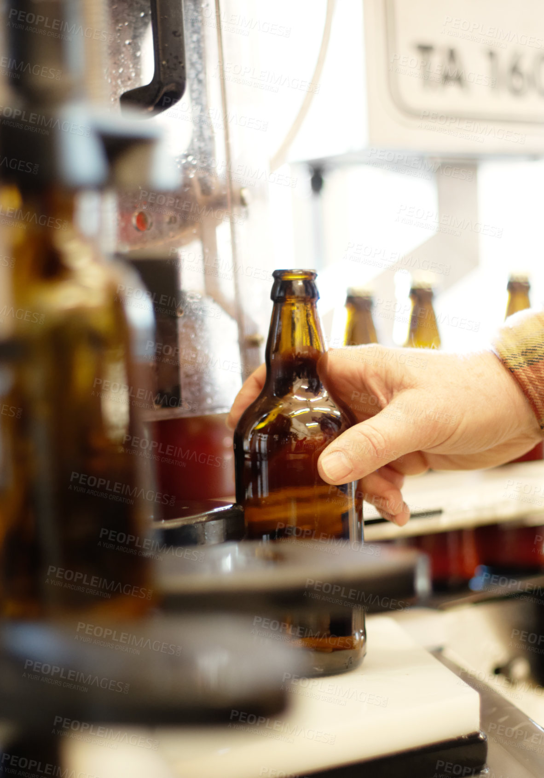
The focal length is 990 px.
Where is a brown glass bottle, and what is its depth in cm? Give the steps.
Location: (297, 453)
Opposite edges: (278, 270), (324, 671)
Size in the image = sqrt((324 - 278)^2 + (671 - 270)^2) = 404 px
Real size ≈ 20.3 cm
Distance = focal length * real size / size in the image = 990 * 20.3 / 404 = 49.7 cm
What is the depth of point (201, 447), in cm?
58.5
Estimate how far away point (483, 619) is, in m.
0.73
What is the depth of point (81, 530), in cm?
32.1
